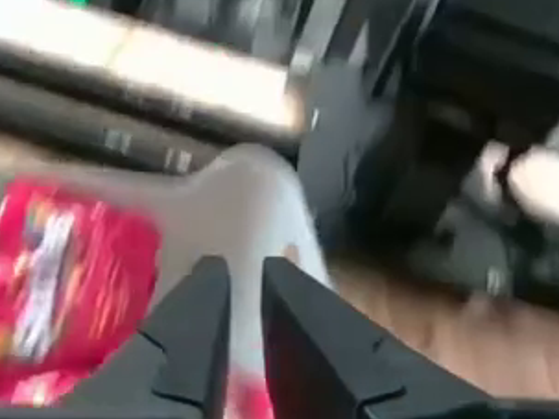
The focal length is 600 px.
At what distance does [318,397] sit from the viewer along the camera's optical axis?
0.074 meters

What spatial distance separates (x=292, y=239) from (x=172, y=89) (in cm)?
21.7

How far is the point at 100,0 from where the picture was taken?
1.488m

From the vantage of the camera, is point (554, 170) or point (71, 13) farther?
point (554, 170)

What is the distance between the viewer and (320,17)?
241.6 centimetres

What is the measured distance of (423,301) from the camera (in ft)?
1.143

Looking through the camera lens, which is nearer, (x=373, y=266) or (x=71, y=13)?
(x=373, y=266)

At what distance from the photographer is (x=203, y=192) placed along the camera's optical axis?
26.4 centimetres

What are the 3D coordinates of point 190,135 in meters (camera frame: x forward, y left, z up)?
(0.389, 0.059, 0.049)

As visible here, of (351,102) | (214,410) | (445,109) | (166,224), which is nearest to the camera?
(214,410)

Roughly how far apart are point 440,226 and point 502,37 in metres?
0.123

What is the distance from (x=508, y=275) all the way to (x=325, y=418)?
0.299 meters

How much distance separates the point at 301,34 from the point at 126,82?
2.025 meters

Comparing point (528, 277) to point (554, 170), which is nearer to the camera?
point (528, 277)

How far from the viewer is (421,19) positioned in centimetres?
28.5

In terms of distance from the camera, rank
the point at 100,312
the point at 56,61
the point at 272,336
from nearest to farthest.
the point at 272,336 → the point at 100,312 → the point at 56,61

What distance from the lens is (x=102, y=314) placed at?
9.50 inches

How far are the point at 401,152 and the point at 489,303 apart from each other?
108mm

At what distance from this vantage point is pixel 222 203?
266mm

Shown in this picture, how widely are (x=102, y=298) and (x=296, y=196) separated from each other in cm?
9.0

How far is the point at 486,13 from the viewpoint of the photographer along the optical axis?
0.261m

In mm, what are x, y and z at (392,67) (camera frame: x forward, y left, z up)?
(314, -56, 73)

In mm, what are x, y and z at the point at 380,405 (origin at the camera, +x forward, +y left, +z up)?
(62, -10, -19)
